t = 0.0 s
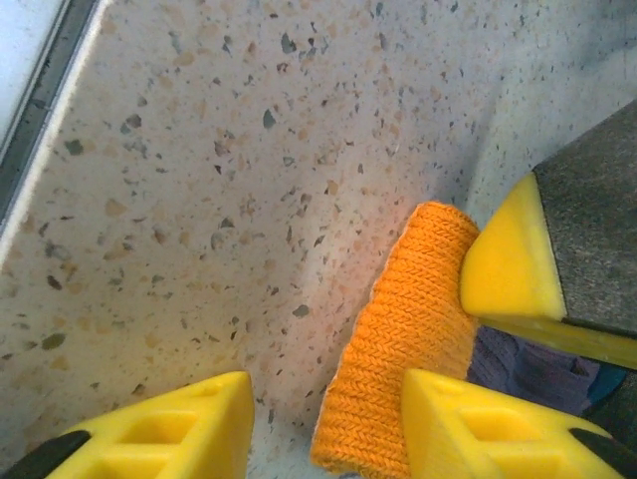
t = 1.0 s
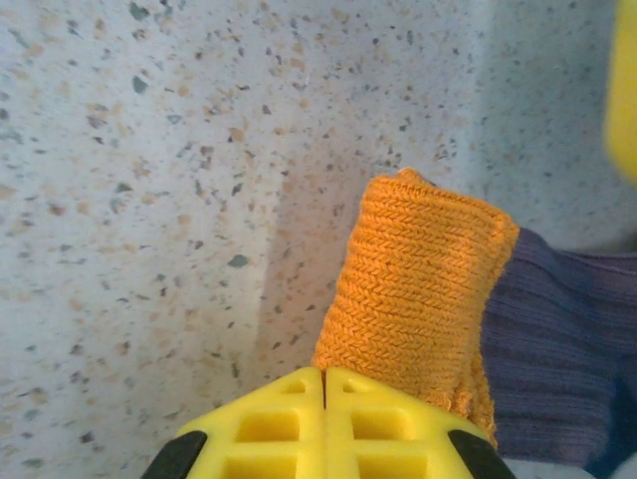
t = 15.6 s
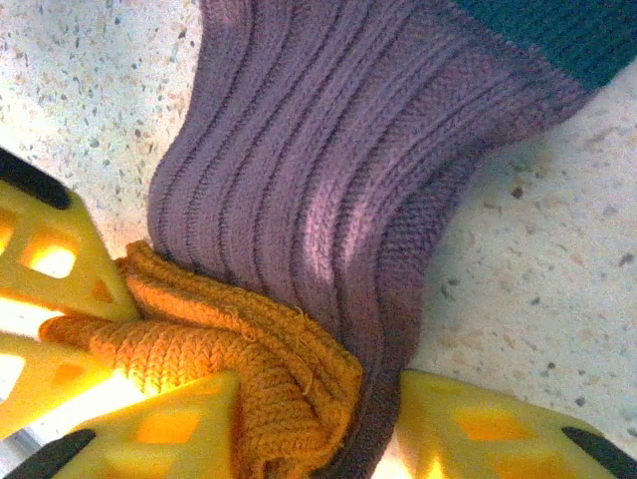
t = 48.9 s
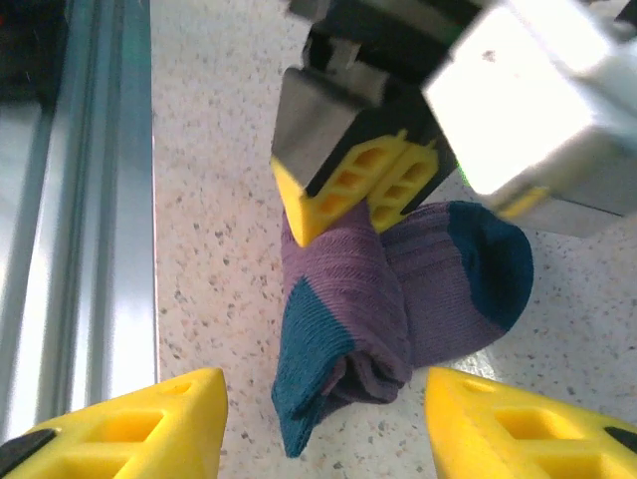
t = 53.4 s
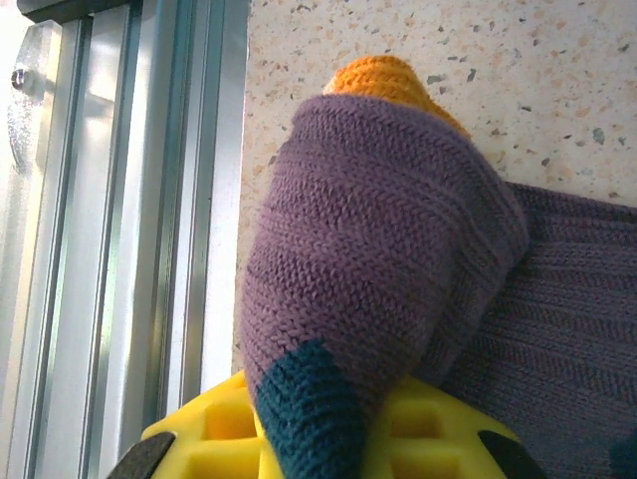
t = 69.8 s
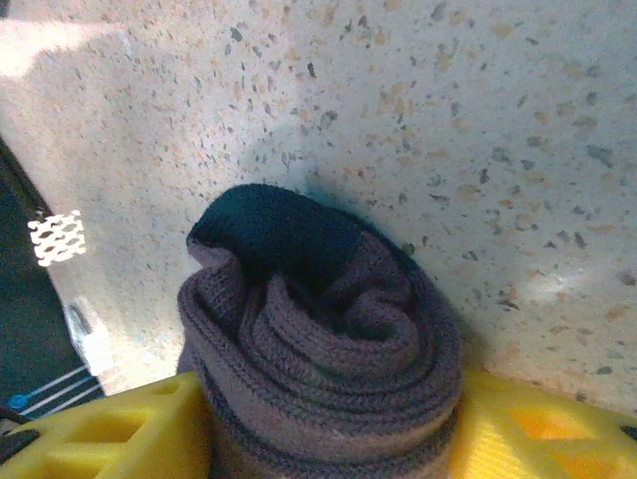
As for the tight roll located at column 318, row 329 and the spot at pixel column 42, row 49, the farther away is the spot at pixel column 42, row 49.
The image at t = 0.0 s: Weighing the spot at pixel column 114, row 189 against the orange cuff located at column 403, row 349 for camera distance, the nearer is the spot at pixel column 114, row 189.
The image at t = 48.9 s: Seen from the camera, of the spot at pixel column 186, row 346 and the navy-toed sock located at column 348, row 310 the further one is the spot at pixel column 186, row 346.
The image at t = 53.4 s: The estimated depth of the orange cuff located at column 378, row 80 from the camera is 7.4 cm.
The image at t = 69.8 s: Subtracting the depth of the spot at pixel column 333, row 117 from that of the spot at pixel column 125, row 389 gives 33.1 cm.
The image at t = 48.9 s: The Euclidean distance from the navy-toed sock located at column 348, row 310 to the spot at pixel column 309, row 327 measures 1.4 cm.
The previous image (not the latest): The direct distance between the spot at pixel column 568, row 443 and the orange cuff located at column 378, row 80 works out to 8.8 cm.
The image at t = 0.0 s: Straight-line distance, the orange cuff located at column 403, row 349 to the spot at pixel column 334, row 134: 5.9 cm.
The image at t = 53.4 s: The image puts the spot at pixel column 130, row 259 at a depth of 15.5 cm.
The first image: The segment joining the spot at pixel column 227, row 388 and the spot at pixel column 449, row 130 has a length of 10.3 cm.
